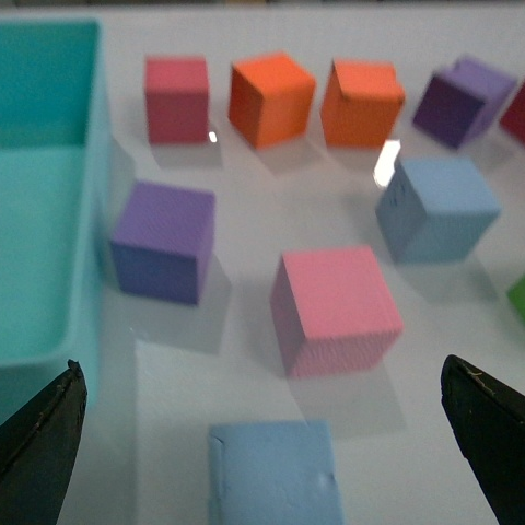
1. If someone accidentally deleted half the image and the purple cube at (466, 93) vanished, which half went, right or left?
right
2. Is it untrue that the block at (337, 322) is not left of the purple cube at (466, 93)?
yes
